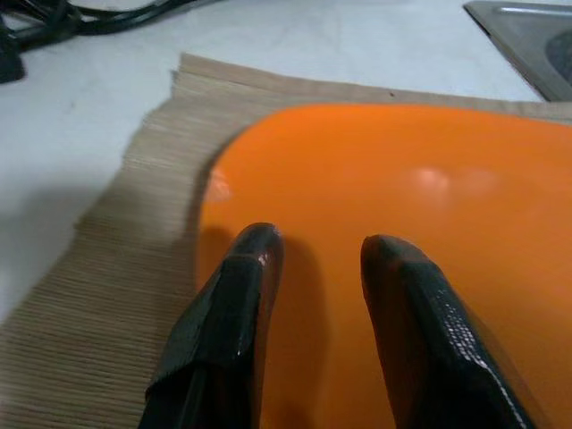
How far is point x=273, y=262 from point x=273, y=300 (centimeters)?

1.0cm

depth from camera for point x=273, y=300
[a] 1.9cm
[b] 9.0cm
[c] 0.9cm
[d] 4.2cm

[b]

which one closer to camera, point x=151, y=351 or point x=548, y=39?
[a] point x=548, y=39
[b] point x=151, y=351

[b]

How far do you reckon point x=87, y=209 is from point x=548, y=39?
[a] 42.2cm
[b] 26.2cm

[a]

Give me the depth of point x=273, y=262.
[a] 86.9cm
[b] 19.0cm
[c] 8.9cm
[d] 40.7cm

[c]

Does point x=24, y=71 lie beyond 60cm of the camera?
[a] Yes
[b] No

[b]

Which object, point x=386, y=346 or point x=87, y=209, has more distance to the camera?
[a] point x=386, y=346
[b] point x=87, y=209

[b]

